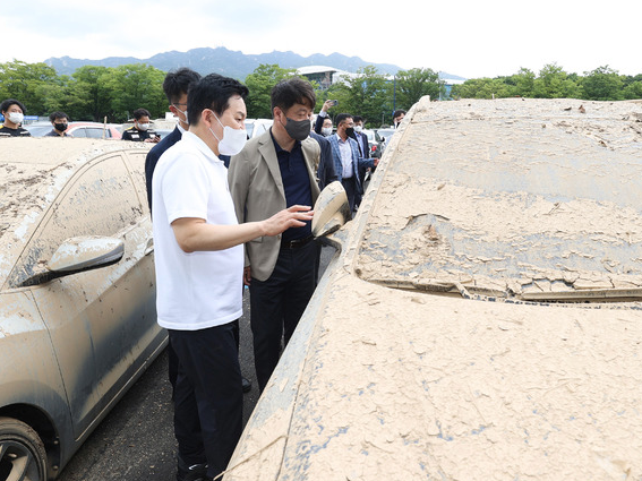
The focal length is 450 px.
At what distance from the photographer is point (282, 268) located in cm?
256

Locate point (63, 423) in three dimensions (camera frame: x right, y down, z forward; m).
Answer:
(-1.15, 0.82, 2.11)

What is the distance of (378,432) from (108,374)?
1.99 m

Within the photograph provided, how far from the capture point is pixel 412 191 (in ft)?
6.55

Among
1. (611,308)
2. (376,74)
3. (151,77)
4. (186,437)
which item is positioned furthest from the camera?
(376,74)

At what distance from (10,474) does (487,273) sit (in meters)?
2.01

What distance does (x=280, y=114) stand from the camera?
8.18 ft

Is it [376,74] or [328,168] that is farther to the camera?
[376,74]

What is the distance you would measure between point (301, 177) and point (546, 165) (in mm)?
1336

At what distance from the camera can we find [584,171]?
1.93m

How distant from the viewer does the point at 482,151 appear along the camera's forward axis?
215cm

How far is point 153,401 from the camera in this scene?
3.00 meters

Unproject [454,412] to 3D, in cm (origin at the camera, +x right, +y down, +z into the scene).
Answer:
(29, 37, 97)

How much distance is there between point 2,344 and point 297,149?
1.65 m

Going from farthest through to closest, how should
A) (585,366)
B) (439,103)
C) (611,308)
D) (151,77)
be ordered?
(151,77)
(439,103)
(611,308)
(585,366)

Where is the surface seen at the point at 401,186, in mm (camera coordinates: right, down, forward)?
(374, -252, 2043)

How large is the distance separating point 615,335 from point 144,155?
3197mm

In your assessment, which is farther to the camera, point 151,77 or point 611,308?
point 151,77

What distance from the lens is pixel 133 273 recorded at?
2729 millimetres

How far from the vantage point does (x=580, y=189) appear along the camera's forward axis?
6.07 ft

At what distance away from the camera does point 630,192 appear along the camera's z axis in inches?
70.7

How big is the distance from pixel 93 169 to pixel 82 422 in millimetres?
1379

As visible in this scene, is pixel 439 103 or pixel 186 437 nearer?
pixel 186 437
